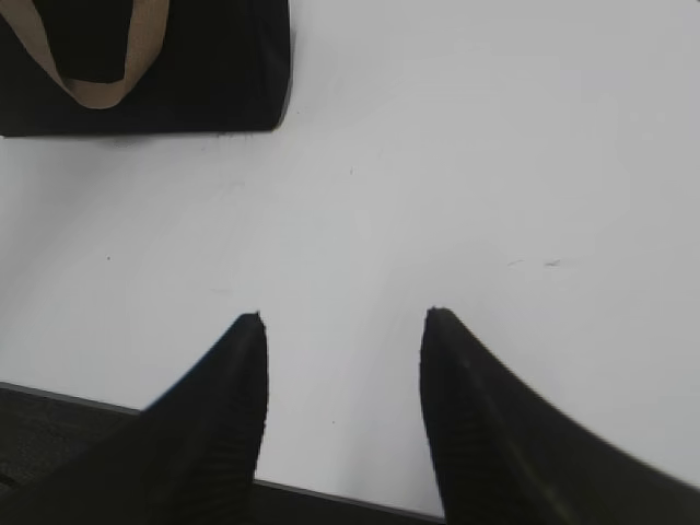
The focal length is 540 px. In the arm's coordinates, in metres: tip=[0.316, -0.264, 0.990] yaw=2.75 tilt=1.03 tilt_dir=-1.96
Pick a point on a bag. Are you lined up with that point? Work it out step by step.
Bag: at (164, 66)
Spot straight below the gripper: (347, 512)
Error right in the picture ≈ -0.134 m
Error up in the picture ≈ 0.300 m
Picture right, in the arm's axes = (cos(yaw), sin(yaw)) = (cos(2.75), sin(2.75)) = (-0.924, 0.382)
Picture up, in the arm's axes = (-sin(yaw), cos(yaw)) = (-0.382, -0.924)
Move = error right * picture right + error up * picture up = -0.134 * (-0.924, 0.382) + 0.300 * (-0.382, -0.924) = (0.009, -0.328) m
Target = tip + move = (0.316, -0.264) + (0.009, -0.328) = (0.325, -0.592) m
Distance to move = sqrt(0.009^2 + (-0.328)^2) = 0.328 m
Lined up (within 0.02 m)? 0.328 >= 0.02, so no
